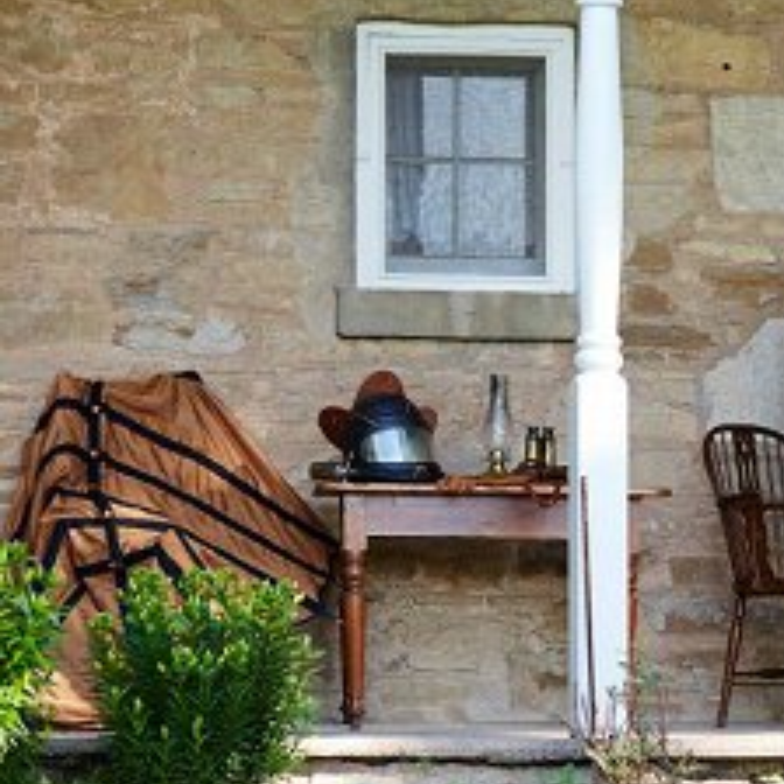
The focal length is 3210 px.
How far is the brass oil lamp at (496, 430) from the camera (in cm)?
1013.3
